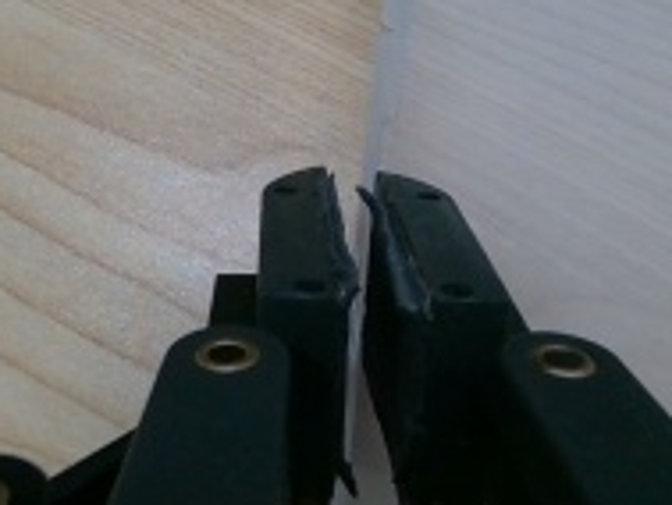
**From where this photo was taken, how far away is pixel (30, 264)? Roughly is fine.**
approx. 0.12 m

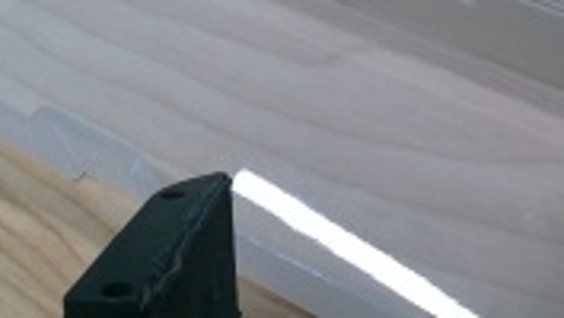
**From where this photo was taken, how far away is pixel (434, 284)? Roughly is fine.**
approx. 0.12 m

